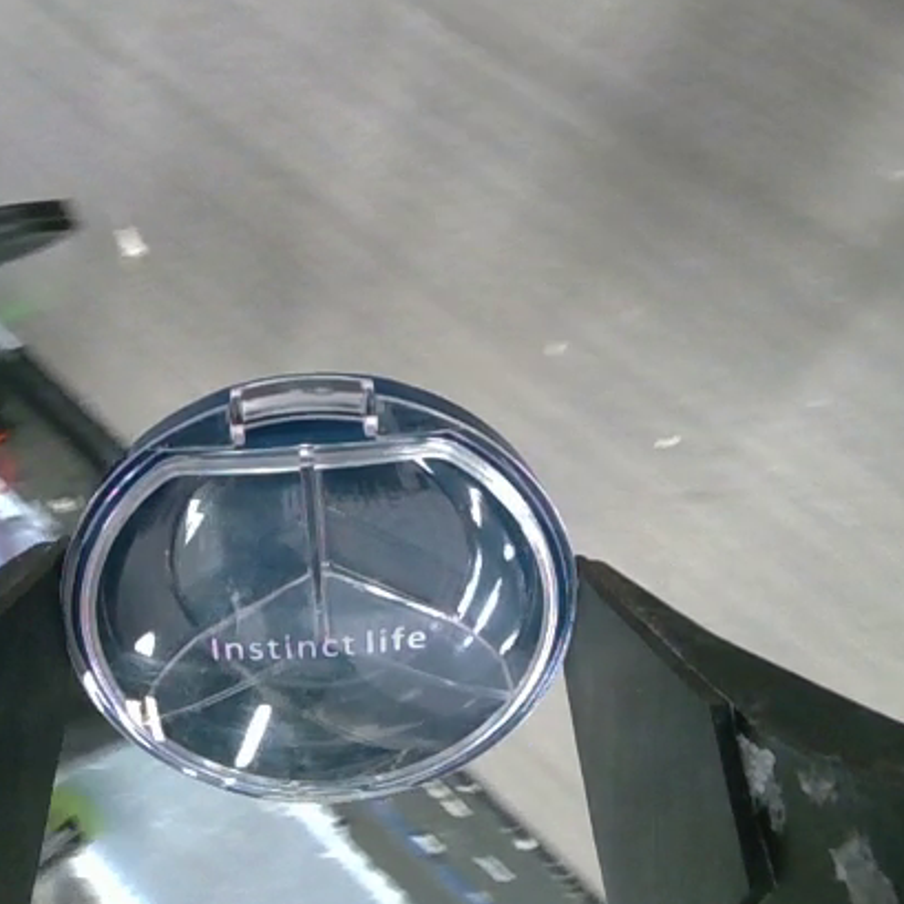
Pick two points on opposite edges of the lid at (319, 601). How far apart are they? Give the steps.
Actual size ≈ 6.1 cm
Edge pixels: (319, 376), (319, 799)
Apparent size = 799 − 376 = 423 px
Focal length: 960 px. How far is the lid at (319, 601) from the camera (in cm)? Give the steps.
Distance from the camera = focal length × actual size ÷ apparent size = 960 × 6.1 ÷ 423 = 13.8 cm
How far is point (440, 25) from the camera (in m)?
0.213
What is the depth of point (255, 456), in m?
0.130
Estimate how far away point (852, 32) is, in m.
0.162
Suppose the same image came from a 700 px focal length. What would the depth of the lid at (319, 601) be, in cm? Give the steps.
Distance from the camera = focal length × actual size ÷ apparent size = 700 × 6.1 ÷ 423 = 10.1 cm
